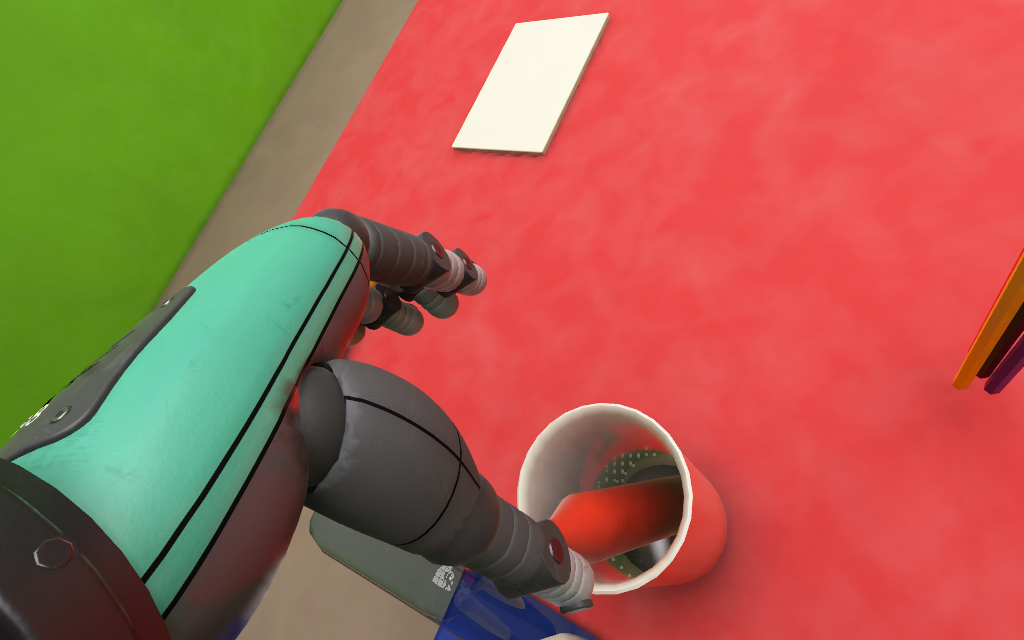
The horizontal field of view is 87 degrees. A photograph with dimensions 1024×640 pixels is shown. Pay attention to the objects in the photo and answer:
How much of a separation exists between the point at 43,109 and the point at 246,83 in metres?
0.82

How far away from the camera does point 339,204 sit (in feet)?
2.48

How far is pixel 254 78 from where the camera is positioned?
2632 mm

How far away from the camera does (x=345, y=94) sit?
8.080 feet

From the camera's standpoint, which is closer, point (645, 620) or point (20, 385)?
point (645, 620)

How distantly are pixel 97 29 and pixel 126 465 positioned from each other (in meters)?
2.85

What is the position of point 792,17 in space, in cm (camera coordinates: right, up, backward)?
(26.9, 29.0, -51.5)

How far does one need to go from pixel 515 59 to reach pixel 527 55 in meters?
0.02

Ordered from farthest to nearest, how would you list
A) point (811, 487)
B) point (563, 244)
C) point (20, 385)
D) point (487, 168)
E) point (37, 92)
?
point (20, 385) → point (37, 92) → point (487, 168) → point (563, 244) → point (811, 487)

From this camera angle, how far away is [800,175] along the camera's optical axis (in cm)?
44.8

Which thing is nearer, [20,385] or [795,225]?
[795,225]

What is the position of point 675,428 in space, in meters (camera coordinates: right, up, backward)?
(0.126, -0.083, -0.414)

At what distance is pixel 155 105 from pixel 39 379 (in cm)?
125.6

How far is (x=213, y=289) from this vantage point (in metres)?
0.10

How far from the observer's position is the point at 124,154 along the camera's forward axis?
90.22 inches

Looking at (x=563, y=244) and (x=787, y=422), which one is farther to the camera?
(x=563, y=244)

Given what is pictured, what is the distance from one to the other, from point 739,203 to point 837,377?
16.9 centimetres

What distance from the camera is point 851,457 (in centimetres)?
35.3

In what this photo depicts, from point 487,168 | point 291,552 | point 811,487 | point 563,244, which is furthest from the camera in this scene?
point 291,552

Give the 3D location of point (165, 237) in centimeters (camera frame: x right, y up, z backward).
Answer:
(-160.1, 38.1, -248.6)

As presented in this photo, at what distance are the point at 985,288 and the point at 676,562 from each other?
284mm

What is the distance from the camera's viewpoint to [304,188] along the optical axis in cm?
230.3

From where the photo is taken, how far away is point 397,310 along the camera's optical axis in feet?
0.71
